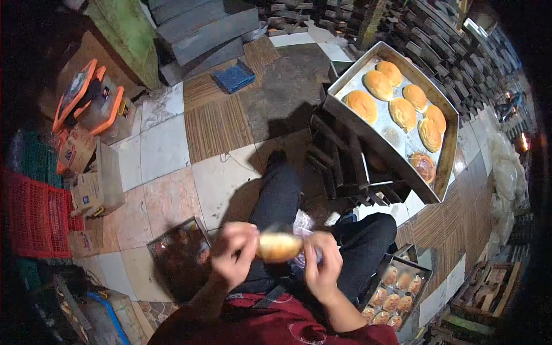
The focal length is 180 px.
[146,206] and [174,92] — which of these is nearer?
[146,206]

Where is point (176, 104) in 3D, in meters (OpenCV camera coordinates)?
(-0.684, -0.492, 1.054)

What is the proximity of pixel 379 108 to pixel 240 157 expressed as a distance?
28.80 inches

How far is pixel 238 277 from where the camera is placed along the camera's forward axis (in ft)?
0.758

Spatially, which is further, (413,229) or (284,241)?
(413,229)

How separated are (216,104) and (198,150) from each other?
330mm

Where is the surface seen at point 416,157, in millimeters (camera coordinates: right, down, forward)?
(385, -41, 354)

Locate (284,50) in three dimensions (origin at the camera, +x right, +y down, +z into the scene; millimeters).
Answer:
(95, -995, 1184)

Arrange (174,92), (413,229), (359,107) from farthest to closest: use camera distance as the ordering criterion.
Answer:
(174,92) > (413,229) > (359,107)

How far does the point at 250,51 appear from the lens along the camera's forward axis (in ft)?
3.779

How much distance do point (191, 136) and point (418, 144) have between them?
111.6 cm

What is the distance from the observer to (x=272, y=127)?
0.992m

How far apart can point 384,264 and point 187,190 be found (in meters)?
1.070

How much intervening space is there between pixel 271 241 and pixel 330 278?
11.8 cm

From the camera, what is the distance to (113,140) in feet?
3.086

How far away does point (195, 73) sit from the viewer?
3.532 ft

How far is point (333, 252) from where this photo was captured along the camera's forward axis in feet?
0.769

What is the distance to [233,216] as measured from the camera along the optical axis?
868 millimetres

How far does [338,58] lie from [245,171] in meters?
1.181

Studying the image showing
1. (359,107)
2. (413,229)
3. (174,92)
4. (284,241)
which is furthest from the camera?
(174,92)

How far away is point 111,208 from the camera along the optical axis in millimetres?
834

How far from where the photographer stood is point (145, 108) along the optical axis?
3.455 ft

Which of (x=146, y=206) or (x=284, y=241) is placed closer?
(x=284, y=241)
